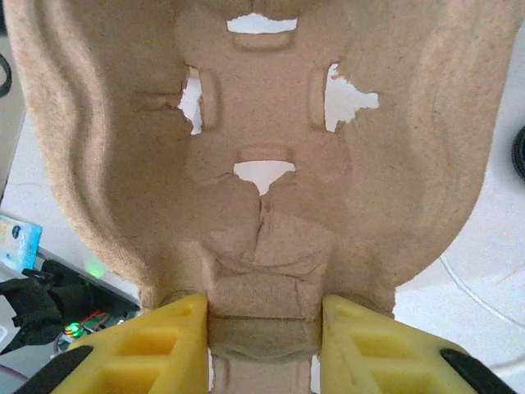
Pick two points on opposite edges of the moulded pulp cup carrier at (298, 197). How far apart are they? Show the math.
Actual size ≈ 10.1 cm
Edges: (56, 197), (477, 197)
Size in pixels = 477 - 56 = 421 px
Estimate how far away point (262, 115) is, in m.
0.12
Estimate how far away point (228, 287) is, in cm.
8.7
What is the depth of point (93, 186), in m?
0.08
